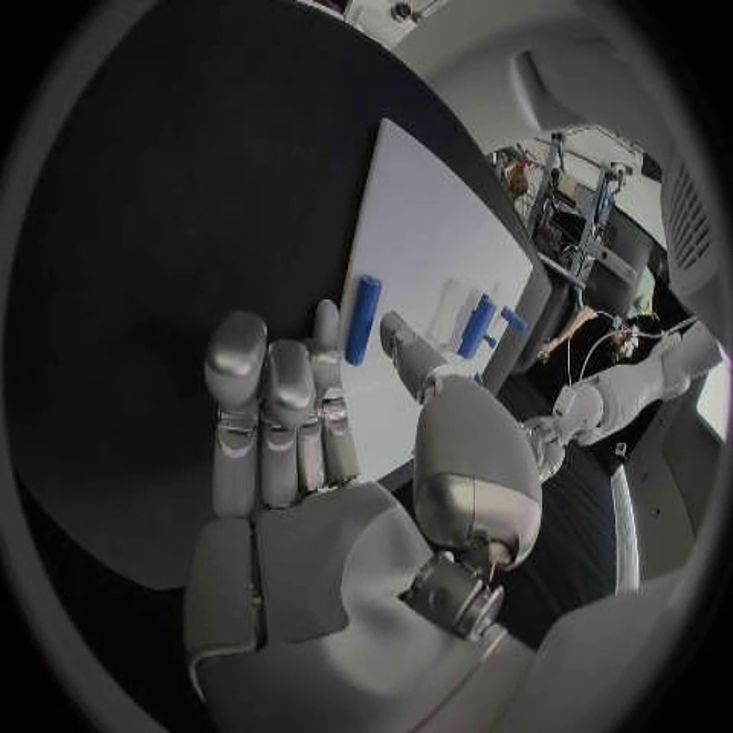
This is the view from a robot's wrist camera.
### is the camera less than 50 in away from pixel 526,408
No

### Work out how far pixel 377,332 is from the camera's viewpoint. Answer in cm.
16.6 cm

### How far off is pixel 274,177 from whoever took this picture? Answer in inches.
3.1 in

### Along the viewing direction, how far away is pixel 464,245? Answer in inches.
6.5 in

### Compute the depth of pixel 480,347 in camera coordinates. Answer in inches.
12.1 in

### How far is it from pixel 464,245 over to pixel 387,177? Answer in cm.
10.4 cm

